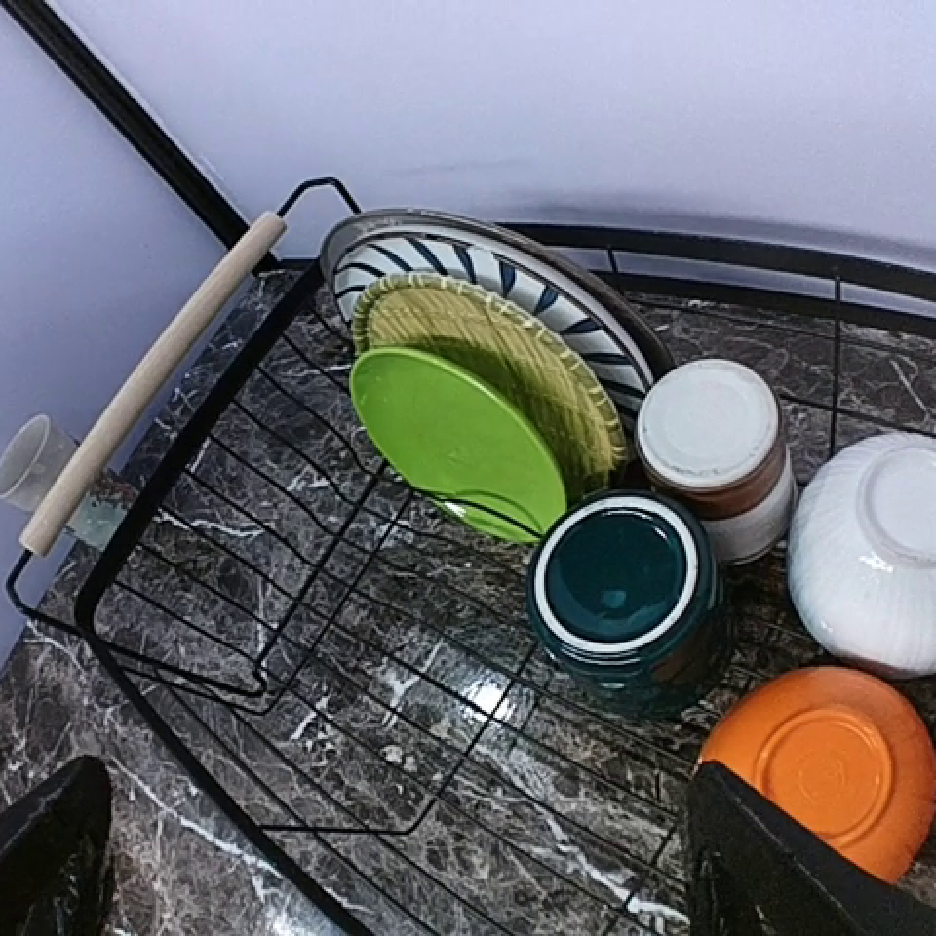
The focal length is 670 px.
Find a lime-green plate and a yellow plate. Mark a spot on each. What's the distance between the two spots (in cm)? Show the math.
Lime-green plate: at (463, 447), depth ≈ 39.9 cm
Yellow plate: at (455, 320), depth ≈ 34.0 cm
Gap in the image plane ≈ 6.5 cm
Depth gap = 39.9 - 34.0 = 5.9 cm
Total distance = sqrt(gap in the image plane^2 + depth gap^2) = sqrt(6.5^2 + 5.9^2) = 8.8 cm
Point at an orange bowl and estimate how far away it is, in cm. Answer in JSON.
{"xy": [823, 740], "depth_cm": 20.4}
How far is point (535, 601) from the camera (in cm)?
27.1
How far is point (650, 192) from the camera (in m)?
0.419
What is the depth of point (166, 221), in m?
0.746
